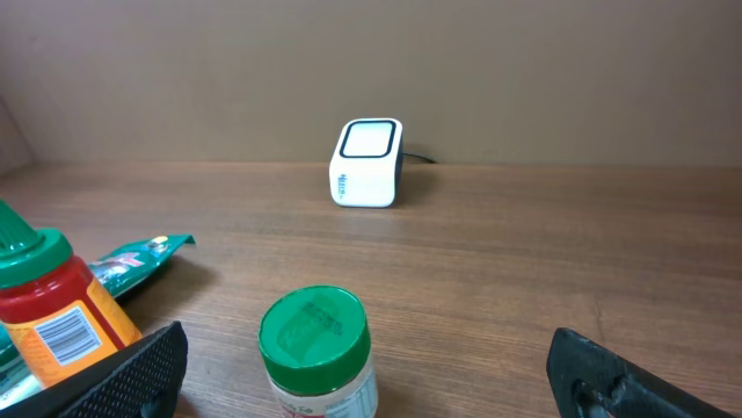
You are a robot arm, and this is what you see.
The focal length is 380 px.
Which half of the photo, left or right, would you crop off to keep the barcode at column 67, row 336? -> right
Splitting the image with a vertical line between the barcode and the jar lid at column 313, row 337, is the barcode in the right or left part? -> left
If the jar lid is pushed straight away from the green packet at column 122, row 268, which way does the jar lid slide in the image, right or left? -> right
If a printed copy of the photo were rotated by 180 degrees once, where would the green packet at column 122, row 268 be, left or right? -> right
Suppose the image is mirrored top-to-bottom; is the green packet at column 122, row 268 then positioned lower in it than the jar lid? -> yes
